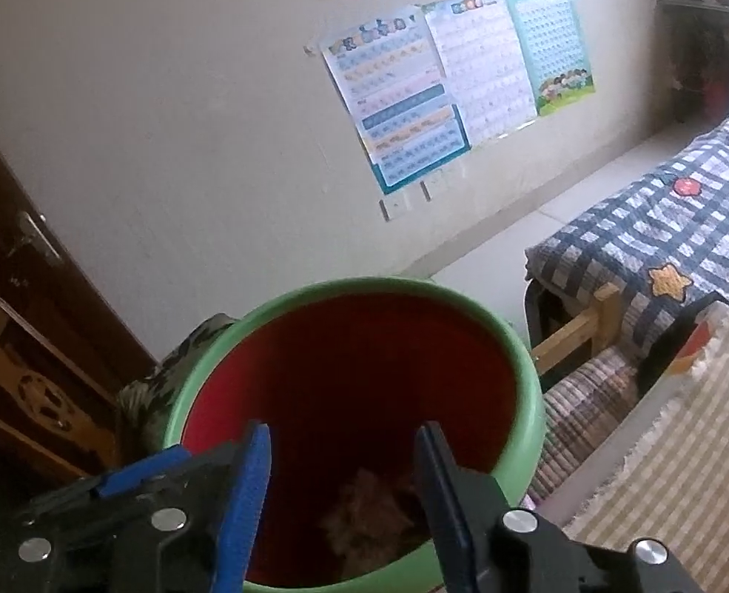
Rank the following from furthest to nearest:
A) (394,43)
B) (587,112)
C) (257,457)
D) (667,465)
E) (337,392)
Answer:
(587,112), (394,43), (337,392), (667,465), (257,457)

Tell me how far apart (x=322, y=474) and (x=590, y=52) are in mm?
2092

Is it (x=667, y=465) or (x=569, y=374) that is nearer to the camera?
(x=667, y=465)

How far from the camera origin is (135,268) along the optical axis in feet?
4.29

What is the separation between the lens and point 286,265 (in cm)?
154.5

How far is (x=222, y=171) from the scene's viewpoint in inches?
51.53

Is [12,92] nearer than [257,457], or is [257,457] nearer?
[257,457]

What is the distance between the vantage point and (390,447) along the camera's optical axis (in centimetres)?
40.8

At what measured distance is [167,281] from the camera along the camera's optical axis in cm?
137.8

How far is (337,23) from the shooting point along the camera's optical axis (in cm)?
124.5

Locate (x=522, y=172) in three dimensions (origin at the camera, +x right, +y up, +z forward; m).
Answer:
(0.665, 0.527, 1.792)

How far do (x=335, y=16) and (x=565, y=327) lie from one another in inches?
45.18

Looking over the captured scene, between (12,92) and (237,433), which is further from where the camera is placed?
(12,92)

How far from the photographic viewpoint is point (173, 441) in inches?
10.96

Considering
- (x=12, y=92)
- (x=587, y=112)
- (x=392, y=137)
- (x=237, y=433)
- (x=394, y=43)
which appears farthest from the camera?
(x=587, y=112)

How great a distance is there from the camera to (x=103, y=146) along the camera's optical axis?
1.11m

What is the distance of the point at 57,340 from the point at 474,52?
165.8cm

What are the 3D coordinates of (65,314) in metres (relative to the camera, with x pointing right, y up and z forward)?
(-0.872, -0.041, 1.126)

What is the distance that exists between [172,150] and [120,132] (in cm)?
17.1

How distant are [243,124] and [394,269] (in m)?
0.79

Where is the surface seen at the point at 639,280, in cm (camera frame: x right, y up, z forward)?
(50.7, 3.7, 72.8)

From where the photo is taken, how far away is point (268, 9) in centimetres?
114.1

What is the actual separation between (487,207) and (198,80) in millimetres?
1195
